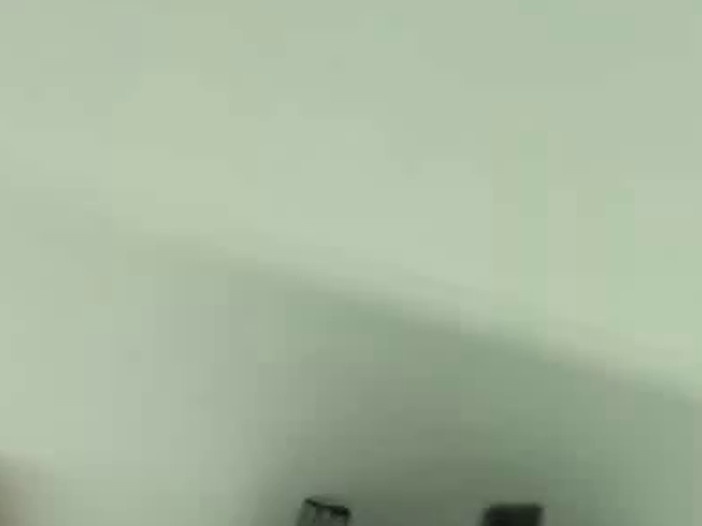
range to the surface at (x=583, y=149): 0.457 m
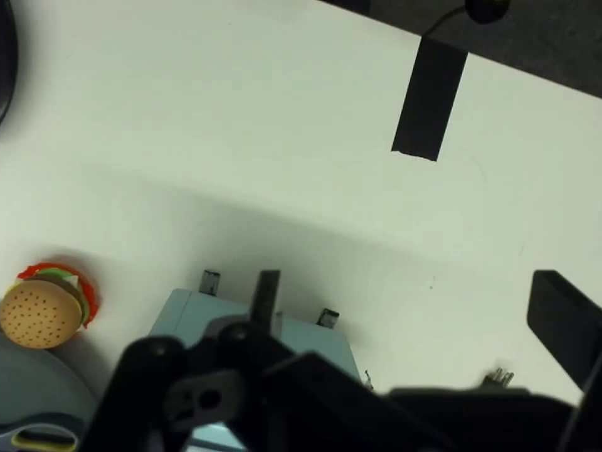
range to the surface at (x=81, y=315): 0.442 m
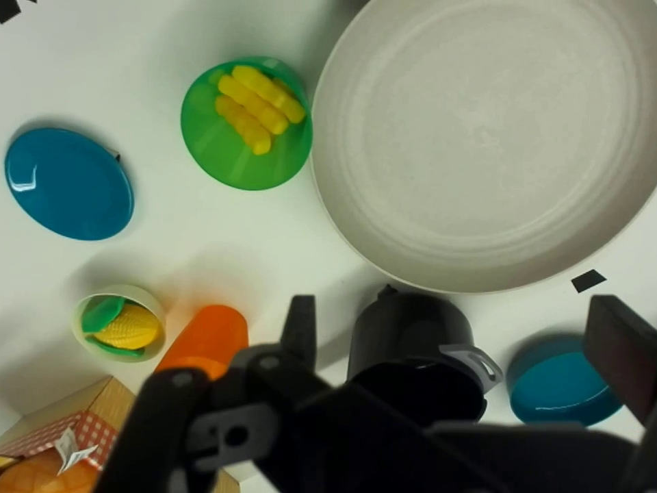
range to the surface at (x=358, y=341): 0.424 m
